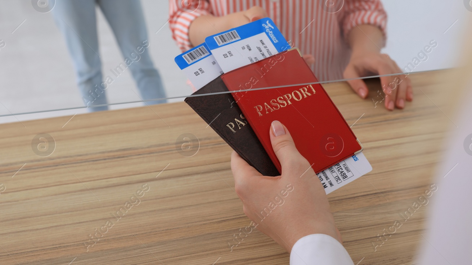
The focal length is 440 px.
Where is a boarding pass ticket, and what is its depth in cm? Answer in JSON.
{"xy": [246, 54], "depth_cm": 42.1}
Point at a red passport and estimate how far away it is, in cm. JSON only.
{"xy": [292, 108], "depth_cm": 41.1}
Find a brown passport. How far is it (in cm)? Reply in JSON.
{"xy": [231, 124], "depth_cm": 39.4}
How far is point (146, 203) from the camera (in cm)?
41.2
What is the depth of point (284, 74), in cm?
42.0
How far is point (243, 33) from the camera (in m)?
0.44
